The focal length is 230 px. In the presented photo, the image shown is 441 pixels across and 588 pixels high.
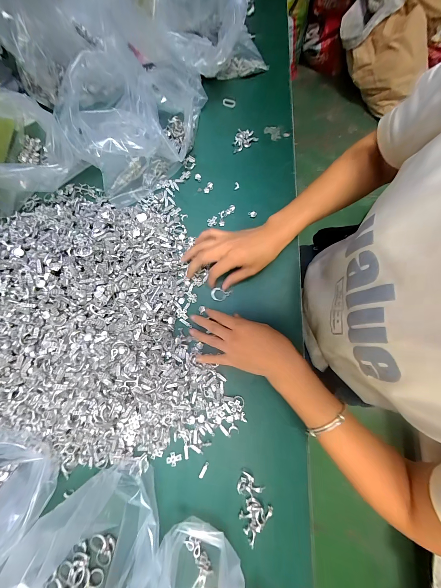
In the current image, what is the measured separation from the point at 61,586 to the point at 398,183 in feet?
2.03

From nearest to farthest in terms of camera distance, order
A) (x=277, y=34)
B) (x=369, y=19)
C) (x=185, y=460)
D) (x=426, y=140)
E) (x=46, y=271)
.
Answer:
(x=426, y=140) → (x=46, y=271) → (x=185, y=460) → (x=277, y=34) → (x=369, y=19)

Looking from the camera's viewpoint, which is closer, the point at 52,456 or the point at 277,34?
the point at 52,456

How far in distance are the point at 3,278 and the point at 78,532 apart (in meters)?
0.30

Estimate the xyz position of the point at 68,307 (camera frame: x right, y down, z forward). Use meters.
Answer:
(-0.194, 0.018, 0.294)

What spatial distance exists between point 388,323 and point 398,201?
4.31 inches

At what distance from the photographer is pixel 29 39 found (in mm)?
404

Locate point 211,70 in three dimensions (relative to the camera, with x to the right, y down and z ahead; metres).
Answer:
(-0.016, -0.389, 0.400)

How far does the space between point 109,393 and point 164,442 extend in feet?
0.35

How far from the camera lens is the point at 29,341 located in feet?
0.92

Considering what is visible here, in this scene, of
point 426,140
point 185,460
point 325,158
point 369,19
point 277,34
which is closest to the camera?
point 426,140

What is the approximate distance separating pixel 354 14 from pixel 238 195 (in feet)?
4.70

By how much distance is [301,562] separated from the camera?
0.31 meters

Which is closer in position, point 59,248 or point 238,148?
point 59,248

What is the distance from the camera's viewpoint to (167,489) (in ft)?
1.04

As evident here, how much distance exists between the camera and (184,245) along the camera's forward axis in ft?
1.28

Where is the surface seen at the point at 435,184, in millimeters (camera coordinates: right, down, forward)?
(171, -87, 183)

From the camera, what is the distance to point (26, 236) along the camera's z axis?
0.32 meters

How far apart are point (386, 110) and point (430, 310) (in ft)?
5.49

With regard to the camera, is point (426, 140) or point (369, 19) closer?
point (426, 140)

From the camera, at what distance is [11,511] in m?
0.25

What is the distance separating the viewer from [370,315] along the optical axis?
0.707ft

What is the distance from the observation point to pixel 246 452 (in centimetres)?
32.6
